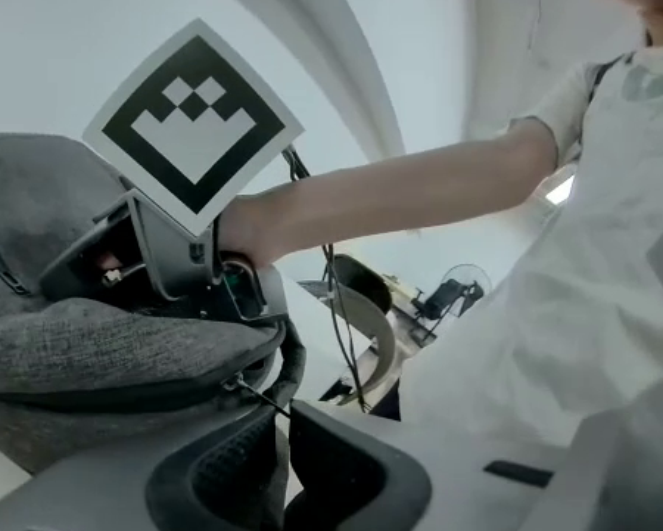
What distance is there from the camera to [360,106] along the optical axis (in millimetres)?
982

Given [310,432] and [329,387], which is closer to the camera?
[310,432]

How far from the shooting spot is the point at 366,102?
3.166 ft

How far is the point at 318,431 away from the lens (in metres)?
0.073

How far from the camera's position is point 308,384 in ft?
0.667

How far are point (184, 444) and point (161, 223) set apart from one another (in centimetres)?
8.4

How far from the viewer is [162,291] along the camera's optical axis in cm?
8.4

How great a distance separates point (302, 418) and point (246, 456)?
29 mm

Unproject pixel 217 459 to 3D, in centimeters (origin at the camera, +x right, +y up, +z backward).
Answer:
(-3.3, -6.1, -4.8)

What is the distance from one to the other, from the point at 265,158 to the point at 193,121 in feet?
0.102

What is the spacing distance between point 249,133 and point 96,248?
93 mm

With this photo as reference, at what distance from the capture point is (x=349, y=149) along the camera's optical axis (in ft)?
3.616

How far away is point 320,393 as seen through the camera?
0.658ft

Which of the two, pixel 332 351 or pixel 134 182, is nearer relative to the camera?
pixel 134 182

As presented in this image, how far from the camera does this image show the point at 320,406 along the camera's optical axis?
0.091m

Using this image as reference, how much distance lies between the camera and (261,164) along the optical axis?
8.4 centimetres

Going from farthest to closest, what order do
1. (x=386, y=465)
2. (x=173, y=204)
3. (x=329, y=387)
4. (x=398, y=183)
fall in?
(x=329, y=387), (x=398, y=183), (x=173, y=204), (x=386, y=465)

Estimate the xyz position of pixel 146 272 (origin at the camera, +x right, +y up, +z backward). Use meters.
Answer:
(-0.102, -0.001, -0.097)

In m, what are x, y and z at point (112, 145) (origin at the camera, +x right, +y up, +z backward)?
(-0.077, 0.049, -0.054)

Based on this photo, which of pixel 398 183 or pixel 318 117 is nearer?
pixel 398 183

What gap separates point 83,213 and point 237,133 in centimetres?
21.3

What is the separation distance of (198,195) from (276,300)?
0.099m

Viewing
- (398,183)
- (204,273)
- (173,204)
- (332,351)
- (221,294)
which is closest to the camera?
(173,204)
